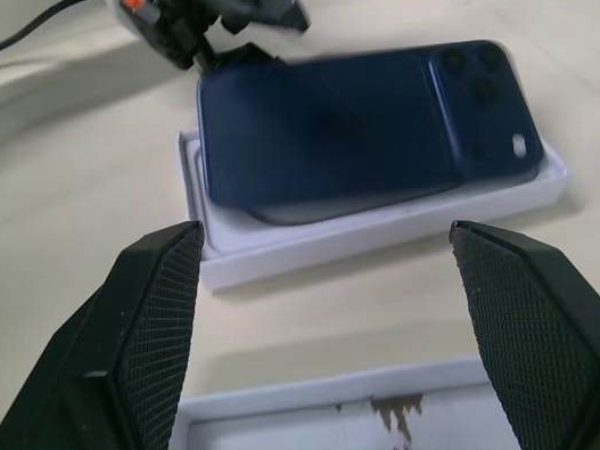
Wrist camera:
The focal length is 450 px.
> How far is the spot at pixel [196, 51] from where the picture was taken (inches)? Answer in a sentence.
The distance between the lens and the spot at pixel [196, 51] is 9.0 inches.
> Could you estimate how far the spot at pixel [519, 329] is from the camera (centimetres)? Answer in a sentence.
The camera sees the spot at pixel [519, 329] at a depth of 7.6 centimetres.
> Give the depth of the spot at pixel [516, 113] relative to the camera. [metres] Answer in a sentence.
Relative to the camera, the spot at pixel [516, 113] sits at a depth of 0.211 metres.
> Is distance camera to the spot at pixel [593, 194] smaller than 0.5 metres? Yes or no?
yes
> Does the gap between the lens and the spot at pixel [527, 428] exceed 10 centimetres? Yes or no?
no
